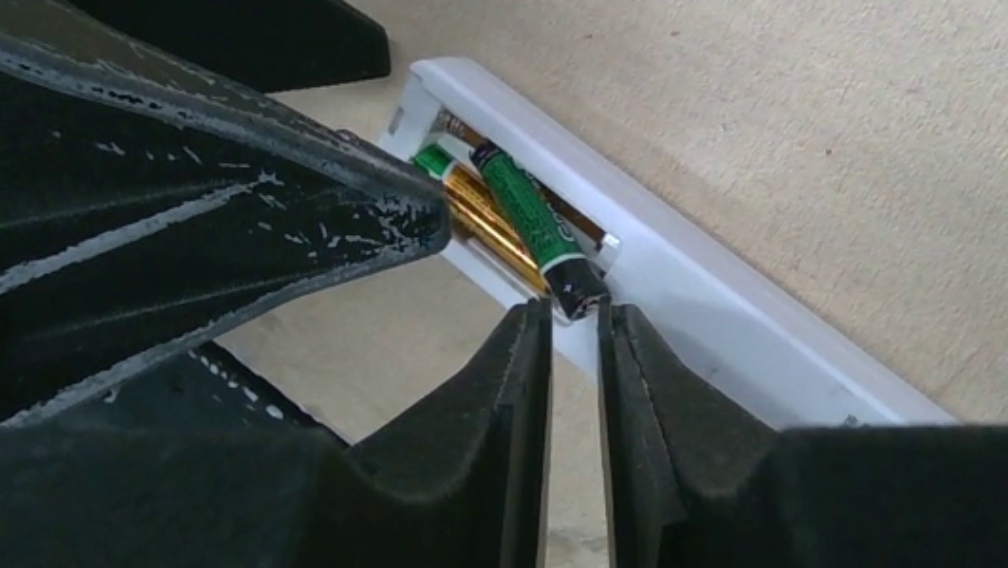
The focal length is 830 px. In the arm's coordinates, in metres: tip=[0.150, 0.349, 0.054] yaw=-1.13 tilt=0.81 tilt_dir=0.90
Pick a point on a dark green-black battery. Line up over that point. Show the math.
Dark green-black battery: pixel (579, 289)
Where the gripper would land: (601, 298)
Offset right in the image ≈ -0.004 m
Offset up in the image ≈ 0.001 m
Image right, in the arm's axes = (cos(yaw), sin(yaw)) = (cos(-1.13), sin(-1.13)) = (0.427, -0.904)
Image up, in the arm's axes = (-sin(yaw), cos(yaw)) = (0.904, 0.427)
Move = offset right * image right + offset up * image up = -0.004 * (0.427, -0.904) + 0.001 * (0.904, 0.427) = (-0.001, 0.004) m
Target = tip + move = (0.150, 0.349) + (-0.001, 0.004) = (0.149, 0.353) m
Distance to move = sqrt((-0.001)^2 + 0.004^2) = 0.004 m
Lined up before the move (within 0.02 m)? 0.004 < 0.02, so yes
